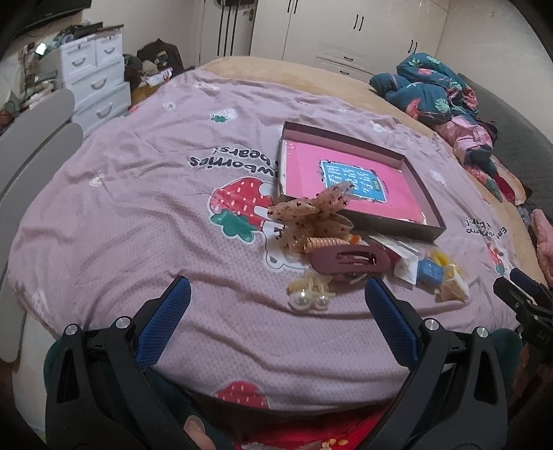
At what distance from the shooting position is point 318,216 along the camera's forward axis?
0.244 m

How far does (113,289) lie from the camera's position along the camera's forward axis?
0.553 ft

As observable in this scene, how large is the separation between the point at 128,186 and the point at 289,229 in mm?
243

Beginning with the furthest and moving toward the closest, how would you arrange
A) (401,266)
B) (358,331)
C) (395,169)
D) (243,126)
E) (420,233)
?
(395,169)
(243,126)
(420,233)
(401,266)
(358,331)

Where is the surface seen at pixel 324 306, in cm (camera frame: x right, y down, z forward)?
(5.0, 8.8, 20.3)

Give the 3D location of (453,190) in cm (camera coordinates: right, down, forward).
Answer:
(49.8, -8.4, 43.9)

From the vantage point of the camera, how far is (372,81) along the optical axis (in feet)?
3.859

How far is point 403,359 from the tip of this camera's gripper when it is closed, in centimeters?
8.9

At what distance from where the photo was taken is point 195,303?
7.36 inches

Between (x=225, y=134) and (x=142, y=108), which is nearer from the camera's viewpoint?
(x=225, y=134)

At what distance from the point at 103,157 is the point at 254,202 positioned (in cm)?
30.8

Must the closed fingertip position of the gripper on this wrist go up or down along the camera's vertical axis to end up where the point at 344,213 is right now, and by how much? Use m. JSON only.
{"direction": "up", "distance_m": 0.045}

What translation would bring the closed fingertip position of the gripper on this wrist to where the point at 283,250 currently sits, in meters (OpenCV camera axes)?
(0.009, 0.000, 0.116)

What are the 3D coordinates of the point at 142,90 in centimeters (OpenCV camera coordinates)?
(-96.4, -93.8, 110.2)

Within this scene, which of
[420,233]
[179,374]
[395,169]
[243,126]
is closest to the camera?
[179,374]

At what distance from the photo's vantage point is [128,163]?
289mm

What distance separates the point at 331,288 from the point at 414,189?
1.071 ft

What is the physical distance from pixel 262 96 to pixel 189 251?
0.530 m

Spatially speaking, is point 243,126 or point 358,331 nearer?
point 358,331

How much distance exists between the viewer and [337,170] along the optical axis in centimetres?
37.8

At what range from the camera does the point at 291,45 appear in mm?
1912

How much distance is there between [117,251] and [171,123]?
30.6 cm

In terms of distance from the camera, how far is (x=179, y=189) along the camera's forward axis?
278mm

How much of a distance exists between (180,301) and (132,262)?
149 mm

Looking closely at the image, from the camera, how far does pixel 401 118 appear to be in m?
0.853

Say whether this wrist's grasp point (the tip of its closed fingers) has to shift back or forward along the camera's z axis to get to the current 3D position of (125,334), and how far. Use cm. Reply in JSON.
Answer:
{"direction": "back", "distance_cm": 7.6}

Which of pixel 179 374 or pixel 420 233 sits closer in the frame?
pixel 179 374
